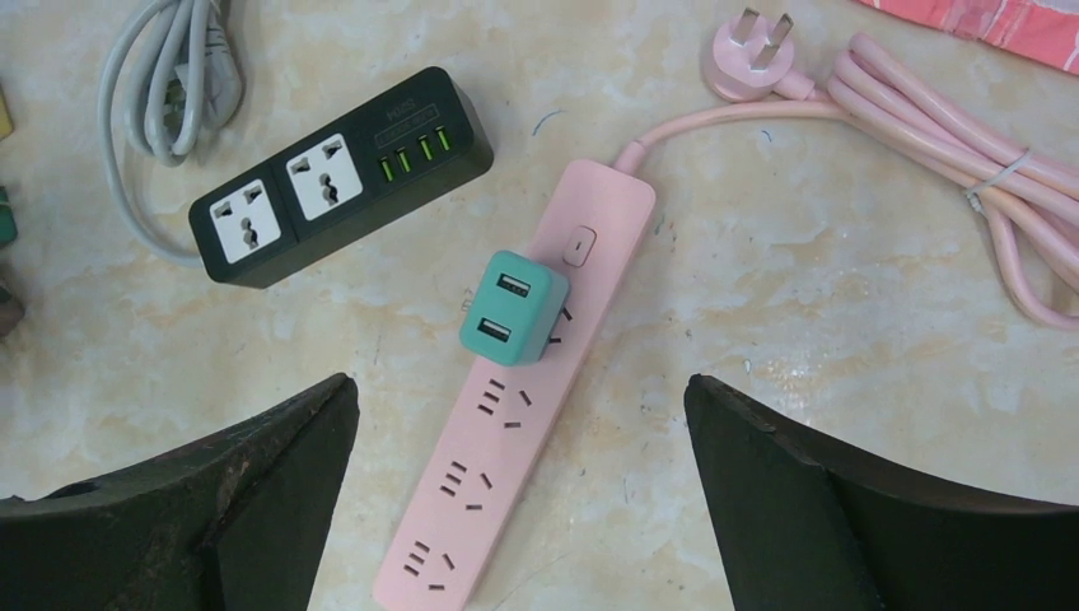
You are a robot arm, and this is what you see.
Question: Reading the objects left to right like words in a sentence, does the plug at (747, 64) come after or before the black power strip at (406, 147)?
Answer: after

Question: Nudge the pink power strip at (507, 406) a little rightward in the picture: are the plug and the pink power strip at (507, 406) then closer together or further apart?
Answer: closer together

